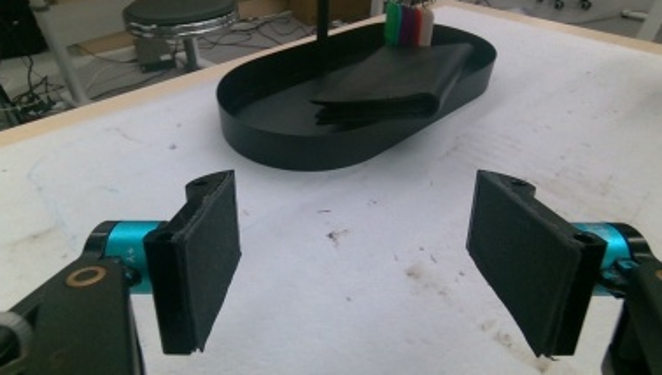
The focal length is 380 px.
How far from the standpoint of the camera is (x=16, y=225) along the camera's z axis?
22.8 cm

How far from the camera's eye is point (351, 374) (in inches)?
6.41

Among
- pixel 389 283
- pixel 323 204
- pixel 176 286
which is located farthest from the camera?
pixel 323 204

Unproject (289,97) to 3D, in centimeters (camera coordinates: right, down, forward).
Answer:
(-3.9, -8.5, 35.8)

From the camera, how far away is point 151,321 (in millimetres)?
180

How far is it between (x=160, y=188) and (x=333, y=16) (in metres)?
2.59

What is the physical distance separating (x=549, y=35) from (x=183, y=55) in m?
1.82

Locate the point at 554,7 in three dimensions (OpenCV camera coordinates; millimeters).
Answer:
(1679, -1351, 2906)

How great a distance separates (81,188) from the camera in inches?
10.08

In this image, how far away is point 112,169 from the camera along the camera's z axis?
0.899ft

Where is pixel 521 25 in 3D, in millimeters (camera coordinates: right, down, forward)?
(267, -228, 542)

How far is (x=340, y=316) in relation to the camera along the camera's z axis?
0.18m

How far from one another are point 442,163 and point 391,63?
120mm

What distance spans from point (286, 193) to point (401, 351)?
0.411ft

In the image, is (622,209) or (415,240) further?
(622,209)

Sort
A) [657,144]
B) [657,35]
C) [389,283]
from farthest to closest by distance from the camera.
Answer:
[657,35] → [657,144] → [389,283]

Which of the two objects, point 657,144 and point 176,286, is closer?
point 176,286

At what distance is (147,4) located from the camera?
1.04m

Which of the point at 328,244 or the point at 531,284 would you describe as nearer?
the point at 531,284

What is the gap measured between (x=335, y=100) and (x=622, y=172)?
8.43 inches

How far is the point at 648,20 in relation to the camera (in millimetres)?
2230

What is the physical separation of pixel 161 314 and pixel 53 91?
2005 mm

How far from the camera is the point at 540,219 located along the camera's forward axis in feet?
0.26
